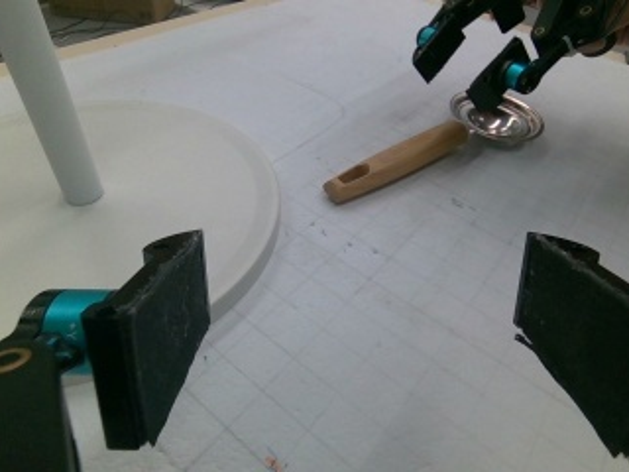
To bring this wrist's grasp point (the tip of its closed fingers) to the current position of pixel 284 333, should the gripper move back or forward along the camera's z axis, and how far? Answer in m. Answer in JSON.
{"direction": "forward", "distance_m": 0.077}

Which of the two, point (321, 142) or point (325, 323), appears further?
point (321, 142)

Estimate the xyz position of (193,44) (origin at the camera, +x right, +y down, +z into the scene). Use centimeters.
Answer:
(-11.7, -18.6, 41.2)

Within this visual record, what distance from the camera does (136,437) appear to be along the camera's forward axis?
0.226 feet

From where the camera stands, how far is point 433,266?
0.227 meters

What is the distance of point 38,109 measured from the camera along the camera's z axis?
185 mm

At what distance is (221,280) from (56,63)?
116mm

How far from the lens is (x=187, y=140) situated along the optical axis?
274 millimetres

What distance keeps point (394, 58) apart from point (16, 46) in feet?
1.141

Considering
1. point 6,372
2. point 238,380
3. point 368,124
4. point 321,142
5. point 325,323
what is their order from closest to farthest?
point 6,372, point 238,380, point 325,323, point 321,142, point 368,124

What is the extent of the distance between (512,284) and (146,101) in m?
0.267

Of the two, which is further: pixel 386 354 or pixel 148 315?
pixel 386 354

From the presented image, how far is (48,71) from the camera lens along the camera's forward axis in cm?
17.8

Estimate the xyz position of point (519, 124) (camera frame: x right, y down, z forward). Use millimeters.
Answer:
(170, -92, 348)

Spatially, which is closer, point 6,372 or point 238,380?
point 6,372

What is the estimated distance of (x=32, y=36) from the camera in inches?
6.59

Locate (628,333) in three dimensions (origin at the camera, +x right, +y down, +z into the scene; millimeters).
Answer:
(50, 16, 67)

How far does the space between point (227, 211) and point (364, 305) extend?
0.289ft

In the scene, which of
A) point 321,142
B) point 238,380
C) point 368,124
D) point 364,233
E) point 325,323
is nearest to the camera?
point 238,380

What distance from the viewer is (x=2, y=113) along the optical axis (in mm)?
299

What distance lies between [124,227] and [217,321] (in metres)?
0.070

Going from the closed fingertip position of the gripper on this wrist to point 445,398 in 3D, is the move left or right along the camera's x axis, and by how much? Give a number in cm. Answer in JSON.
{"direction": "right", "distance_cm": 4.2}

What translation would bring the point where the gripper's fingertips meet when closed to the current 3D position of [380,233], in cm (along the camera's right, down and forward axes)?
(2.6, -0.8, 13.0)

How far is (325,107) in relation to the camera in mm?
344

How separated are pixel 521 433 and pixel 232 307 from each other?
0.431 ft

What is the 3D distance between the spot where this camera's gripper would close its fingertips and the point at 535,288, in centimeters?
4.2

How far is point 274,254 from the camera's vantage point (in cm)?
22.4
